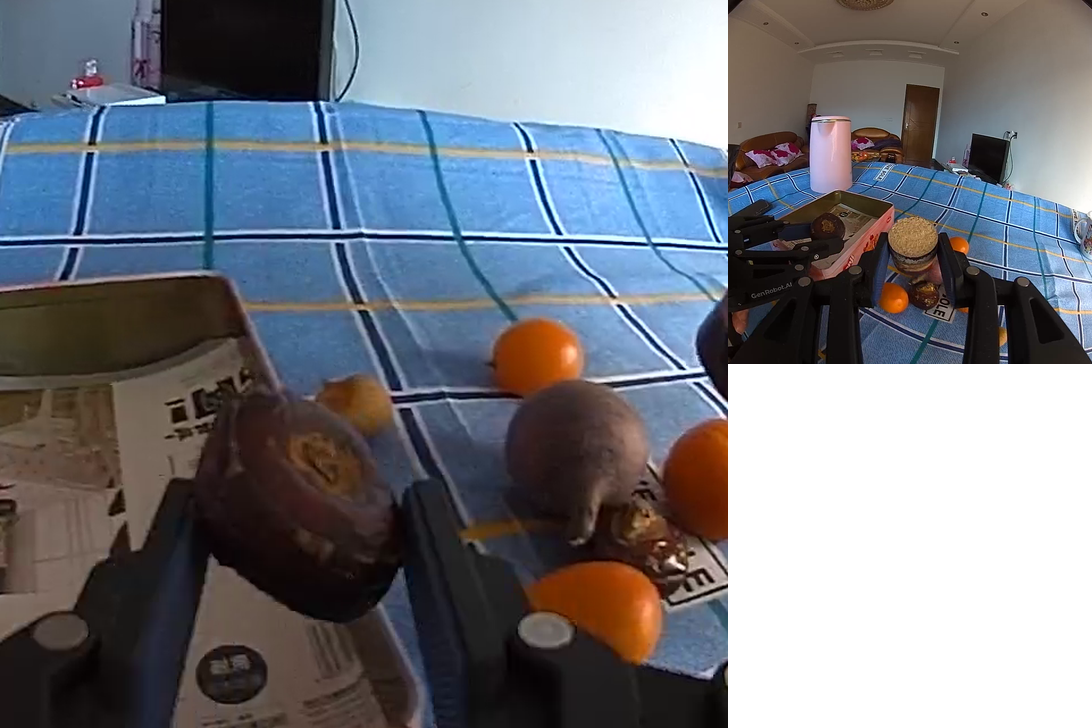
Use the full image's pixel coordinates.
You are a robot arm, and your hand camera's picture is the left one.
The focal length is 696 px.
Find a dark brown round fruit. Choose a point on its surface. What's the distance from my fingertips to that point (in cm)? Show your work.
Where the fingertips would meet: at (301, 506), depth ≈ 13.1 cm
Dark brown round fruit: at (294, 509), depth ≈ 10.1 cm
Ahead = object depth - fingertip depth = 10.1 - 13.1 = -3.0 cm
Right of the fingertips ≈ -0.1 cm
Down from the fingertips ≈ -0.7 cm
Distance = √(ahead² + right² + down²) = √((-3.0)² + (-0.1)² + (-0.7)²) = 3.1 cm
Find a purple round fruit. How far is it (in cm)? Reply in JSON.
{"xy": [574, 444], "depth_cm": 20.6}
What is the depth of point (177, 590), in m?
0.093
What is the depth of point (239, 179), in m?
0.434
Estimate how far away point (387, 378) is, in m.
0.295
